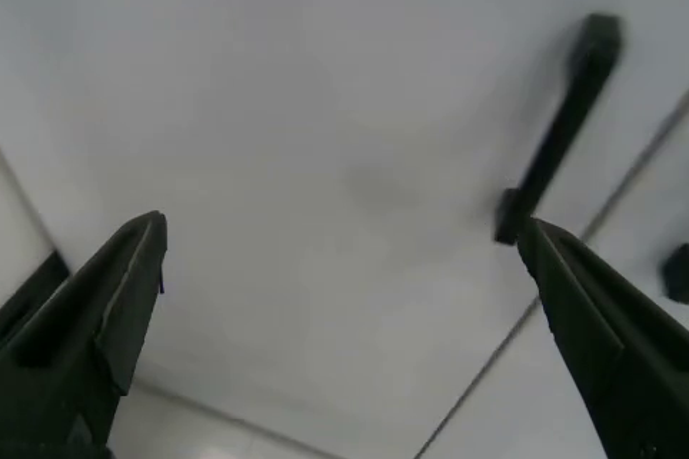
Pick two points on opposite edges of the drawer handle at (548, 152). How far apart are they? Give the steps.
Real size: about 10.7 cm
Edges: (506, 243), (613, 16)
Size in pixels = sqrt((613 - 506)^2 + (243 - 16)^2) = 251 px
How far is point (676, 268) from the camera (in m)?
0.221
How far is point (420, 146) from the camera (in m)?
0.230
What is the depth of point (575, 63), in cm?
17.4
